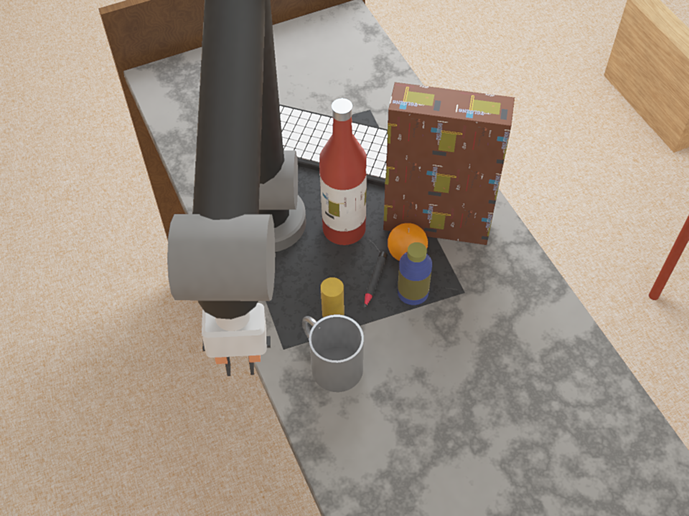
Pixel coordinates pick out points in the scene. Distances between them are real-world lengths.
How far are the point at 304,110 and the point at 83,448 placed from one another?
104.0 centimetres

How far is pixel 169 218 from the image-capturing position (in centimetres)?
219.9

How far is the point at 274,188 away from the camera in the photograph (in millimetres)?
1418

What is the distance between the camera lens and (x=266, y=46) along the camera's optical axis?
48.06 inches

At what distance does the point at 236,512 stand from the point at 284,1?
115.9 cm

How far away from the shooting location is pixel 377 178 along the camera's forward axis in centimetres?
160.3

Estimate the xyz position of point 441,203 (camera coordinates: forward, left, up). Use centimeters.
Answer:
(146.1, -16.0, 9.1)

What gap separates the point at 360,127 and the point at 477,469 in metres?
0.69

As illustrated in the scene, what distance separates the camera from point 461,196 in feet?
4.72

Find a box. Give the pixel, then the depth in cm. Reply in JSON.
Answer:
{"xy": [445, 160], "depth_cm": 137.3}

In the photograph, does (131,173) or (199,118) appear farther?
(131,173)

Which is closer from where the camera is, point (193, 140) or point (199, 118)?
point (199, 118)

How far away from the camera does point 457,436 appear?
1329 millimetres

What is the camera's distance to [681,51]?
2481mm

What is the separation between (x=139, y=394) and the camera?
223.4cm

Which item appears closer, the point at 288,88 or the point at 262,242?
the point at 262,242

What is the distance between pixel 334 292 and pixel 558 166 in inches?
57.84

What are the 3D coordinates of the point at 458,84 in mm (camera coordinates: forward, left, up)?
(2858, -371, 562)
